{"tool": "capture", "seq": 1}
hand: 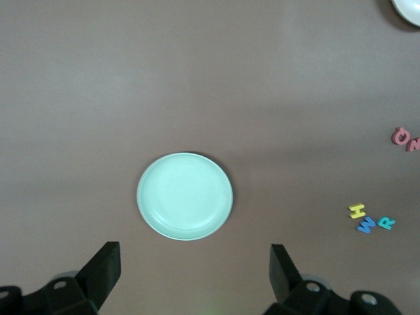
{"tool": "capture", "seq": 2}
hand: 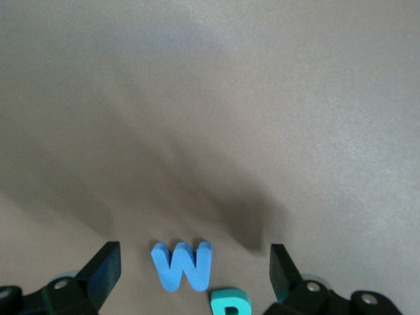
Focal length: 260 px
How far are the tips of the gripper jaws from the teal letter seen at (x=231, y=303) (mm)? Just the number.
37
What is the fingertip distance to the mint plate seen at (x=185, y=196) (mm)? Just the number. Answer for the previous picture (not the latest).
398
